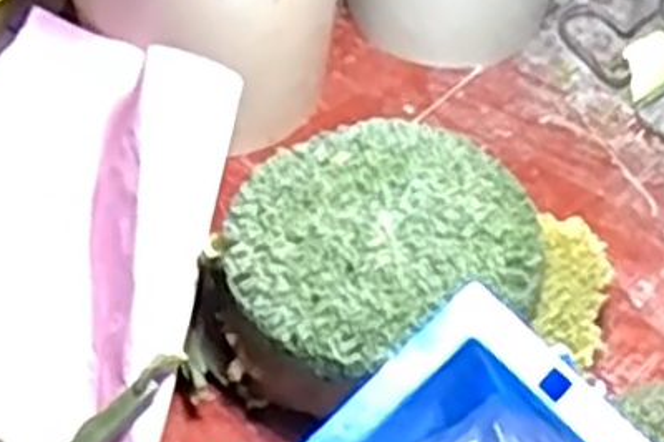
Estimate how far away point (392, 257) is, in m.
0.36
